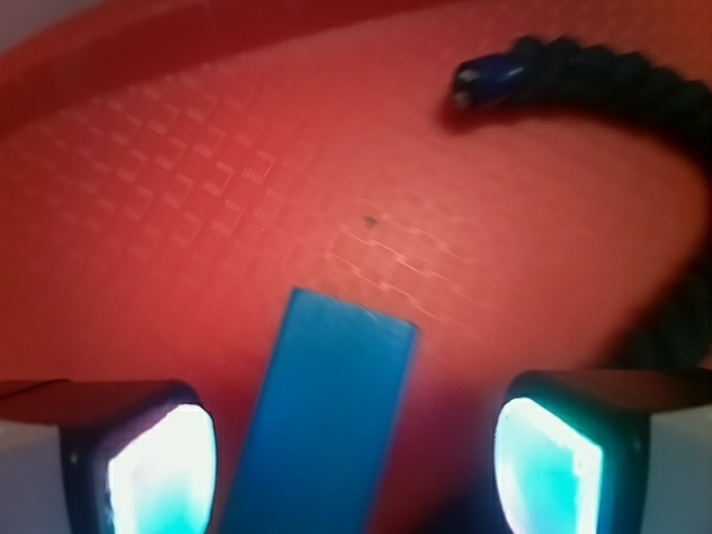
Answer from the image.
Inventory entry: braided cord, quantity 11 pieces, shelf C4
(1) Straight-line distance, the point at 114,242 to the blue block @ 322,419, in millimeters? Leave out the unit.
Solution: 72
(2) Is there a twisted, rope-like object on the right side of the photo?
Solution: Yes, there is.
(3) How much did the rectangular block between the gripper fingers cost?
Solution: Can't tell from the photo.
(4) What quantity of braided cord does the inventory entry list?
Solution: 11 pieces
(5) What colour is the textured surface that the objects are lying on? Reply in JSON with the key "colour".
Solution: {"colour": "red"}
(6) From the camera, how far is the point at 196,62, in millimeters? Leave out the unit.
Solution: 102
